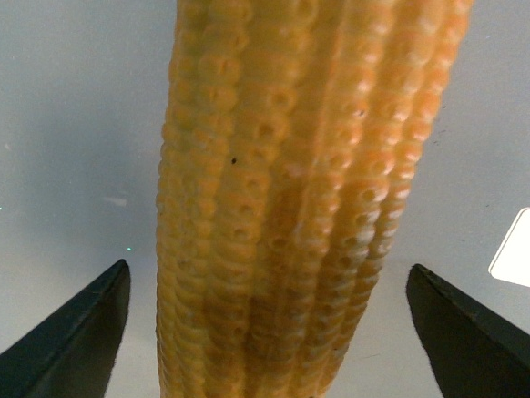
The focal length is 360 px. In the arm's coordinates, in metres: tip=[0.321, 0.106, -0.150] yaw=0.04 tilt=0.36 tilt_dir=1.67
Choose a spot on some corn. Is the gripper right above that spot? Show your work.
Corn: pixel (266, 199)
Spot straight below the gripper: (267, 275)
Offset right in the picture ≈ -0.003 m
Offset up in the picture ≈ 0.028 m
Picture right, in the arm's axes = (cos(yaw), sin(yaw)) = (cos(0.04), sin(0.04)) = (0.999, 0.040)
Picture up, in the arm's axes = (-sin(yaw), cos(yaw)) = (-0.040, 0.999)
Move = offset right × picture right + offset up × picture up = -0.003 × (0.999, 0.040) + 0.028 × (-0.040, 0.999) = (-0.004, 0.028) m
Goal = tip + move = (0.321, 0.106) + (-0.004, 0.028) = (0.317, 0.134) m
Length of the move = √((-0.004)² + 0.028²) = 0.028 m
Lined up (within 0.02 m)? 0.028 ≥ 0.02, so no
